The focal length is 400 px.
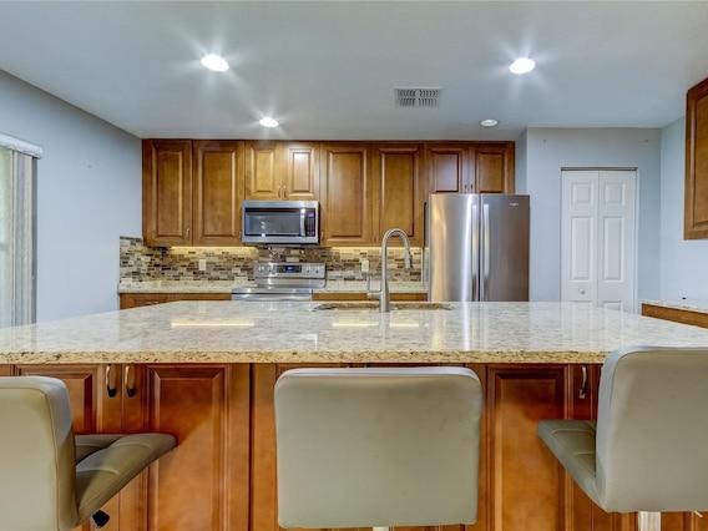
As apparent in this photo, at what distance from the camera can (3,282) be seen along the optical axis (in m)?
2.57

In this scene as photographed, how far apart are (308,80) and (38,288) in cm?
232

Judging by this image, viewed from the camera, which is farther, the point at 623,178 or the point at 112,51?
the point at 623,178

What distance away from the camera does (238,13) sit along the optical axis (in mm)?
1886

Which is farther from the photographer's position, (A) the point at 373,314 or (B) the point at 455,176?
(B) the point at 455,176

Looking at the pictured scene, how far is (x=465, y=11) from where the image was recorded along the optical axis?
1848 millimetres

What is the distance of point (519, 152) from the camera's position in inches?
143

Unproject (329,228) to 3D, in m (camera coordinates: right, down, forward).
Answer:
(-0.23, -0.35, 3.81)

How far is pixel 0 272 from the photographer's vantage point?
2.56m

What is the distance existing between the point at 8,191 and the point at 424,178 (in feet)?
10.3

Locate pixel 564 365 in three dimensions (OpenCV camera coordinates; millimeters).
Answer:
(624, 298, 1174)

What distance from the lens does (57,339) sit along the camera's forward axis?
1.07 metres

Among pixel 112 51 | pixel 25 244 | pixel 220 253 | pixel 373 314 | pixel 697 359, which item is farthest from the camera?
pixel 220 253

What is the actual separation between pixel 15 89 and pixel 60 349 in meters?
2.57

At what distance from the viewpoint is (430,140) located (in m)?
3.70

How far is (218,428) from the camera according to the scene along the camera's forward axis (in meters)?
1.16

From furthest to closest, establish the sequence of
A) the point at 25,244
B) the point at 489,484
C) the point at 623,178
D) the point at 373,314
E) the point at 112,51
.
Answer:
the point at 623,178
the point at 25,244
the point at 112,51
the point at 373,314
the point at 489,484

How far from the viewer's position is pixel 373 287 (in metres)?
3.79

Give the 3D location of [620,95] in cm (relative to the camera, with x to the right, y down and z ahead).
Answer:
(183, -117, 272)

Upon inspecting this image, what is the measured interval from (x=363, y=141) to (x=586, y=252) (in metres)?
2.24

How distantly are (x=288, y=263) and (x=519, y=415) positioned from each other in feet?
10.3

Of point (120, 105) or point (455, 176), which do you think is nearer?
point (120, 105)

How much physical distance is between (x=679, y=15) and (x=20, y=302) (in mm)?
4066
